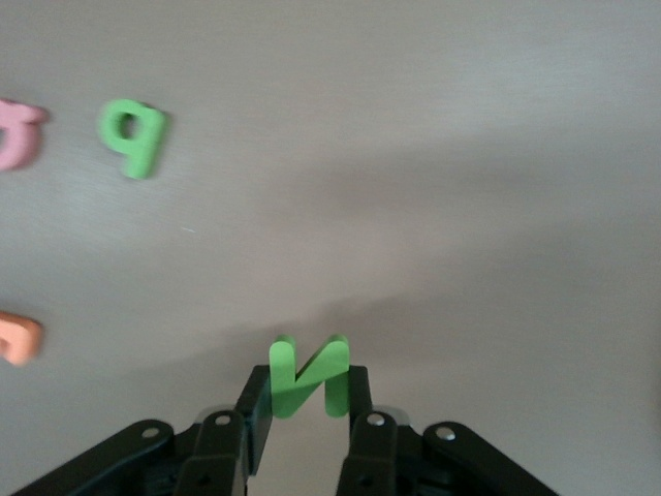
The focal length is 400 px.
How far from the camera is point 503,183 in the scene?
199 millimetres

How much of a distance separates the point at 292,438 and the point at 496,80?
8.28 inches

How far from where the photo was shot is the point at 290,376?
0.490ft

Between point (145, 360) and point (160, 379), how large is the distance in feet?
0.04

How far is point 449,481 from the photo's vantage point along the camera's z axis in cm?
10.1

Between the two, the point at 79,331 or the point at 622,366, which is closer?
the point at 79,331

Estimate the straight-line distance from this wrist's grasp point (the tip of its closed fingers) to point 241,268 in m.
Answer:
0.07

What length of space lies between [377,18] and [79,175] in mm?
156

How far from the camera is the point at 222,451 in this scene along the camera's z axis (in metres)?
0.10

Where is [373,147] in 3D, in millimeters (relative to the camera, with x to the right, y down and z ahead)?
(19, -50, 192)

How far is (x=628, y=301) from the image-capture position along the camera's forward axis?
8.47 inches

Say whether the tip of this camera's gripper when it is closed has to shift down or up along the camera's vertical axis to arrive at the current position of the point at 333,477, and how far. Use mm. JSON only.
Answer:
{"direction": "down", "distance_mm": 64}

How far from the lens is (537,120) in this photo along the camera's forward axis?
0.639ft

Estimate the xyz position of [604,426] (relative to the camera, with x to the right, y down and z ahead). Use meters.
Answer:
(0.156, 0.100, 0.228)

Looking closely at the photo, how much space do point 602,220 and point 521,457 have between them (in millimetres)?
140

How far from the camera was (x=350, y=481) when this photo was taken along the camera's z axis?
85 millimetres

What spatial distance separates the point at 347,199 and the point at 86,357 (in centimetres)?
15.3

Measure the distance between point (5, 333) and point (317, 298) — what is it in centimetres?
14.9

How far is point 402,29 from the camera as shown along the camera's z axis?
0.18m

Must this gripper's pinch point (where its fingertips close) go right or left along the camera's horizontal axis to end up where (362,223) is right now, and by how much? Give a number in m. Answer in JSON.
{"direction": "right", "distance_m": 0.024}

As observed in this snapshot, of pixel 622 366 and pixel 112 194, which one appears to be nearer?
pixel 112 194

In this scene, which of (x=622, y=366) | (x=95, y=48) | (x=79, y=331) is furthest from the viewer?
(x=622, y=366)

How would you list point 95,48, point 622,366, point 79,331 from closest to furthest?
point 95,48 < point 79,331 < point 622,366

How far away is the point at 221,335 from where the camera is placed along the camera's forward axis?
20.3 cm

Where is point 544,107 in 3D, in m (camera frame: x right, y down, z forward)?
(0.103, -0.070, 0.194)

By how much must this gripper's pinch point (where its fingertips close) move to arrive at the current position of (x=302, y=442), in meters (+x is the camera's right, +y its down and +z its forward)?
(-0.007, 0.041, 0.053)
